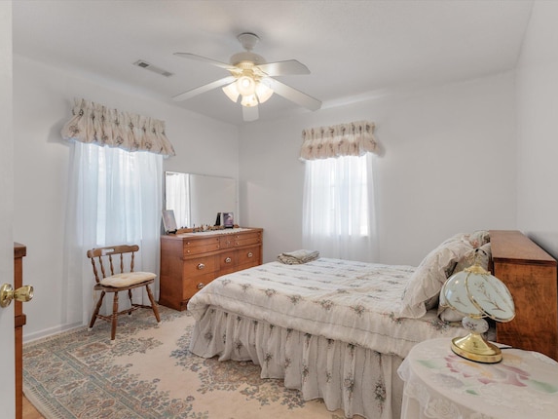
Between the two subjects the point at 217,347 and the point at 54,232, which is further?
the point at 54,232

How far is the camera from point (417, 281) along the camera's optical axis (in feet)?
5.59

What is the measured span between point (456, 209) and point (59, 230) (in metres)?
4.25

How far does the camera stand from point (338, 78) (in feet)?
10.7

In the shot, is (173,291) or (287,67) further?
(173,291)

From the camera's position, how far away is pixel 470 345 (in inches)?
42.3

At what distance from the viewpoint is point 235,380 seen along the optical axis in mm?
2153

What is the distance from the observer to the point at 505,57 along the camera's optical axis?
2.76 metres

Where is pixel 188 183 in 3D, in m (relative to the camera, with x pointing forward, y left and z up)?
(4.30, 1.29, 0.37)

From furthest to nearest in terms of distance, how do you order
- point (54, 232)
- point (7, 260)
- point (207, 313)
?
point (54, 232) > point (207, 313) > point (7, 260)

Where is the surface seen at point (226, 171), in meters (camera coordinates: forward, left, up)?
(4.95, 0.86, 0.62)

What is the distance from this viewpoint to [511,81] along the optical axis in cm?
303

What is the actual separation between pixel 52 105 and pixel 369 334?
355cm

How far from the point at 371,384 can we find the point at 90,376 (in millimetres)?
1999

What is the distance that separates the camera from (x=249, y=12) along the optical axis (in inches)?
83.8

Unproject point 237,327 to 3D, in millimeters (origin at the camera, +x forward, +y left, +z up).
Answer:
(2341, 325, -924)

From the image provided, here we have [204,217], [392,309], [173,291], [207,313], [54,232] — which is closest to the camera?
[392,309]

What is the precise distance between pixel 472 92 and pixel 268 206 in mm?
3061

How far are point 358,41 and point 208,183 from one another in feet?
9.44

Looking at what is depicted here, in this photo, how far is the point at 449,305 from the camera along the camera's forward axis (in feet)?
3.69

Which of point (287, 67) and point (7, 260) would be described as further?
point (287, 67)

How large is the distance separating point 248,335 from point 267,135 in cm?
332

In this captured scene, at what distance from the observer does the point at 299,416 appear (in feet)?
5.84
